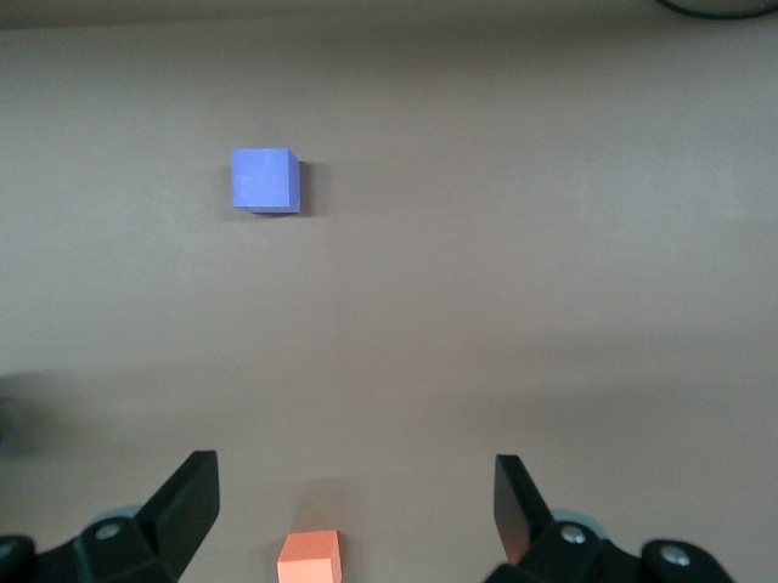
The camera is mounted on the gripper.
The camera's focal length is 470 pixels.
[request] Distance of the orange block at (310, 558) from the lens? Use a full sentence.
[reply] The image puts the orange block at (310, 558) at a depth of 52 centimeters.
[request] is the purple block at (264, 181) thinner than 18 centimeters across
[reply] Yes.
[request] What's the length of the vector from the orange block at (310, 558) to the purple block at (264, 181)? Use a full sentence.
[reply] The orange block at (310, 558) and the purple block at (264, 181) are 42 centimeters apart.
